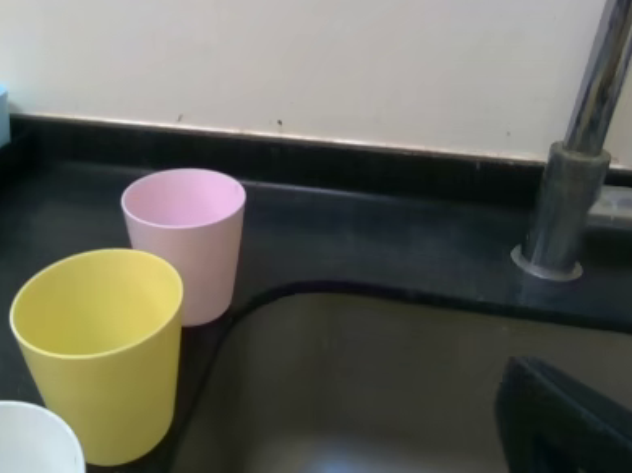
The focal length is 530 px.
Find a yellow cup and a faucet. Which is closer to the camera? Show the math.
Yellow cup: pixel (98, 308), depth: about 27.8 cm
Faucet: pixel (579, 203), depth: about 35.8 cm
Comparison: 27.8 < 35.8
Closer to the camera: yellow cup
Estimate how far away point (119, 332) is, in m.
0.284
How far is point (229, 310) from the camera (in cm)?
35.8
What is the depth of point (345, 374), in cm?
34.3
